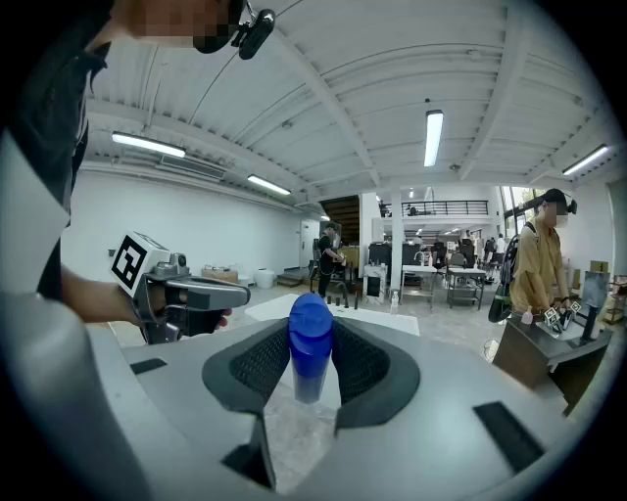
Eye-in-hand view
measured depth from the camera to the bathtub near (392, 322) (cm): 111
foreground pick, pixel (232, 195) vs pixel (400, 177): pixel (400, 177)
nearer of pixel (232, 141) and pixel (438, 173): pixel (232, 141)
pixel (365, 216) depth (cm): 404
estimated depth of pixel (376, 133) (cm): 178
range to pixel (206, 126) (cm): 146
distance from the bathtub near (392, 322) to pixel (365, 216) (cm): 339
